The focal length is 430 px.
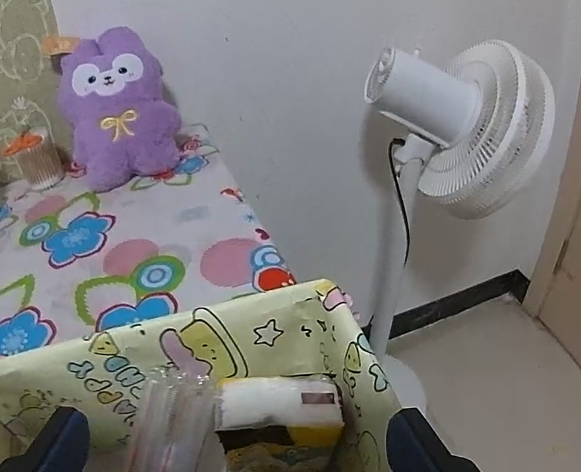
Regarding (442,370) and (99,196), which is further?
(442,370)

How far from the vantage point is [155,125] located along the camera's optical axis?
1.609ft

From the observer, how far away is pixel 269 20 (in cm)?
60.1

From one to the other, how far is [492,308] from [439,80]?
3.030 feet

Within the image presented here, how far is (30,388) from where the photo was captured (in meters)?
0.17

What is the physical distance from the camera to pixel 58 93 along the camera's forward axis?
536mm

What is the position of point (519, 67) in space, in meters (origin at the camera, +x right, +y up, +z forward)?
(0.314, 0.237, 0.501)

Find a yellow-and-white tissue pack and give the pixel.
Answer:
[278, 424]

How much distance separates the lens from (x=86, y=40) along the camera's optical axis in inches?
19.80

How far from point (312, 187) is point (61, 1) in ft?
1.72

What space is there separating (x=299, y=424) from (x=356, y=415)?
23 millimetres

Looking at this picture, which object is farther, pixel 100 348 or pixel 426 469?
pixel 100 348

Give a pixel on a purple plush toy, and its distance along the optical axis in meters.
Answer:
(117, 106), 0.470 meters

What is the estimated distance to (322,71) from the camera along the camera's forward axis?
0.68m

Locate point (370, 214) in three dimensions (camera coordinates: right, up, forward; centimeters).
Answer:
(16.2, 4.5, 87.5)

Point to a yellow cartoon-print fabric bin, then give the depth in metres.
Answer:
(275, 333), 0.191 metres

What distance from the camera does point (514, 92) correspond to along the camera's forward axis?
500 mm

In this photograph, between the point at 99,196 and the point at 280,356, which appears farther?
the point at 99,196

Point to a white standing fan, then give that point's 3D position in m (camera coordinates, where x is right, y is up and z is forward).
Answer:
(459, 129), at (0.245, 0.159, 0.584)

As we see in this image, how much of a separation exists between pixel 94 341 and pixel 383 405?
0.397 feet

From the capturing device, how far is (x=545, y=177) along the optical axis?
3.325ft
